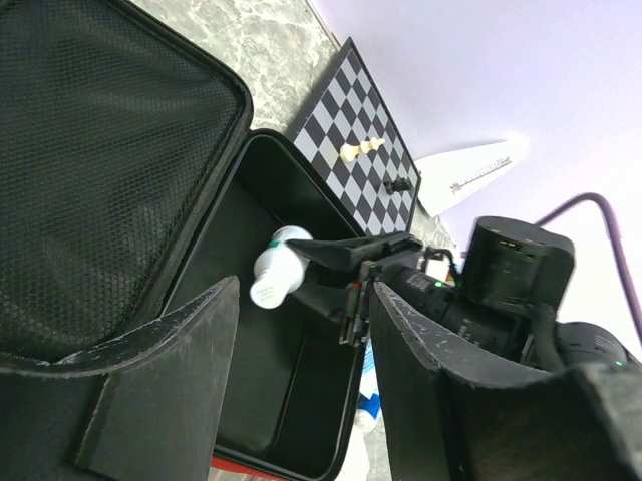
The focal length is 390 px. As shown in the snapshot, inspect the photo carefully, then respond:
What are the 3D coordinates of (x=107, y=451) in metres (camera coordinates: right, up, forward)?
(-0.034, -0.034, 0.063)

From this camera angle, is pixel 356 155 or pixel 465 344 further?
pixel 356 155

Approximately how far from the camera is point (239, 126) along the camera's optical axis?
0.297 meters

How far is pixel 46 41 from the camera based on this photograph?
9.12 inches

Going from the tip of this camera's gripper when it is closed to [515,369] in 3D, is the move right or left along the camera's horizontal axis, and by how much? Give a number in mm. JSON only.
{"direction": "right", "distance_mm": 41}

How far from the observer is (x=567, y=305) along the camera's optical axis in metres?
0.856

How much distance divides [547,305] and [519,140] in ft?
1.957

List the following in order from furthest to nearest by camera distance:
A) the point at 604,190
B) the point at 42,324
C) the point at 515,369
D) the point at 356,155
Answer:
1. the point at 604,190
2. the point at 356,155
3. the point at 42,324
4. the point at 515,369

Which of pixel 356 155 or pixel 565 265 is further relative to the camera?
pixel 356 155

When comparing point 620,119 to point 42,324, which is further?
point 620,119

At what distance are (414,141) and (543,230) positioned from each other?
591 millimetres

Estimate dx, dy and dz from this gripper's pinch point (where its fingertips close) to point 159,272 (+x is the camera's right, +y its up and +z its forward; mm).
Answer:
(-84, 1, 71)

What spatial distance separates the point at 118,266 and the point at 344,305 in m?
0.200

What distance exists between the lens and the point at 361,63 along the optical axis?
2.203 ft

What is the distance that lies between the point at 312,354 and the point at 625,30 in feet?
2.099

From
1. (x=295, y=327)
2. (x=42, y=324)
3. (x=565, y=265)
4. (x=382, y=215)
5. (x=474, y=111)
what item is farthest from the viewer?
(x=474, y=111)

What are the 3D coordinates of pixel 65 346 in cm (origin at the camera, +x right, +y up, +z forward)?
(-12.0, -4.9, 18.3)

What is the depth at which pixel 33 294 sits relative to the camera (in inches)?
7.18

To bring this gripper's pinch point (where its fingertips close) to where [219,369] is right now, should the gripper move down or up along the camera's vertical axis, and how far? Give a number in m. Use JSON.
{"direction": "down", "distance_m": 0.021}

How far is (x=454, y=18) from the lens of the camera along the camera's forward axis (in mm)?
606

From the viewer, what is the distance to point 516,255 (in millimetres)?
256

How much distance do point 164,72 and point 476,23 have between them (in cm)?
53.5

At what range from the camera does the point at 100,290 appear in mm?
201

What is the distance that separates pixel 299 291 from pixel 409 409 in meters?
0.295

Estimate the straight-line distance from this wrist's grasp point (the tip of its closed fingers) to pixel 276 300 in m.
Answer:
0.205

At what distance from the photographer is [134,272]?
21.2 centimetres

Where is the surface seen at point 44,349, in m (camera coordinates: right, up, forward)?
(-0.127, -0.049, 0.179)
